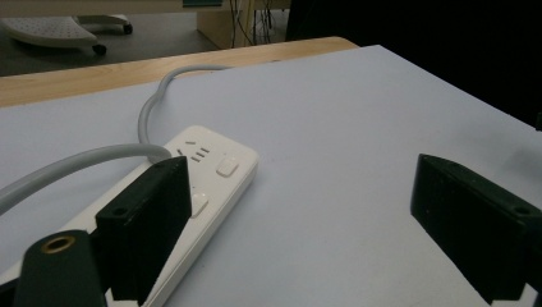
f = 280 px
As far as I can tell, point (203, 278) is 18 centimetres from the camera.
Of point (393, 164) and point (217, 264), the one in front from the camera's view is point (217, 264).
Point (182, 224) is at a depth of 9 centimetres.
The Euclidean distance from point (430, 140) to point (203, 278) measures 32 centimetres.
Point (430, 140) appears at a camera distance of 35 centimetres.
As far as I can tell, point (410, 82) is 47 centimetres from the camera.
The camera depth at point (182, 85) is 34 centimetres.
